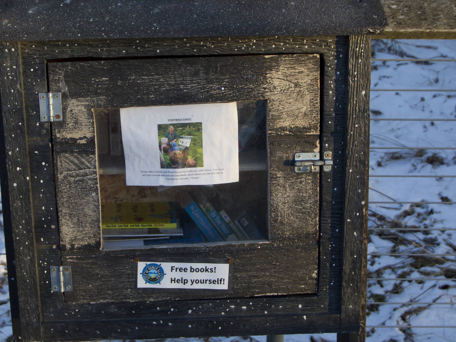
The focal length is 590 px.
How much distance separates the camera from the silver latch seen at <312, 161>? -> 111.5 centimetres
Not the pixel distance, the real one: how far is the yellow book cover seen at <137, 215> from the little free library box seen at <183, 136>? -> 19.2 centimetres
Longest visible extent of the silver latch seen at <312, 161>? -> 7.0 centimetres
